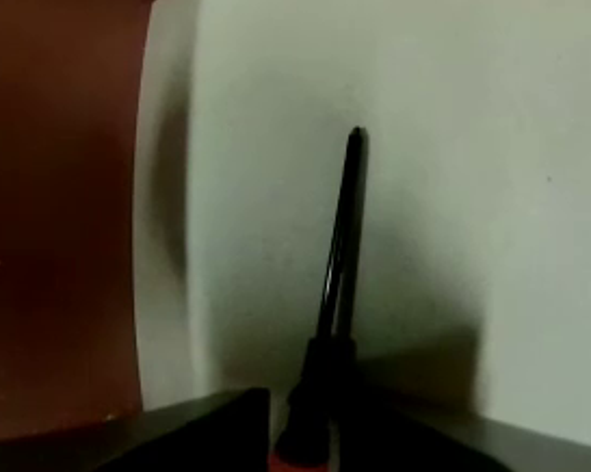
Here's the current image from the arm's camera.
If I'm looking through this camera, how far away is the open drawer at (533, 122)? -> Looks like 7.1 centimetres.
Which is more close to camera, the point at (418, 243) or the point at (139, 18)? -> I'd say the point at (418, 243).
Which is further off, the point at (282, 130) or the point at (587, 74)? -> the point at (282, 130)
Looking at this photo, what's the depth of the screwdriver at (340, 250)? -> Estimated at 9.7 centimetres.
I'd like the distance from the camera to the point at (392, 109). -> The depth is 9.2 centimetres.
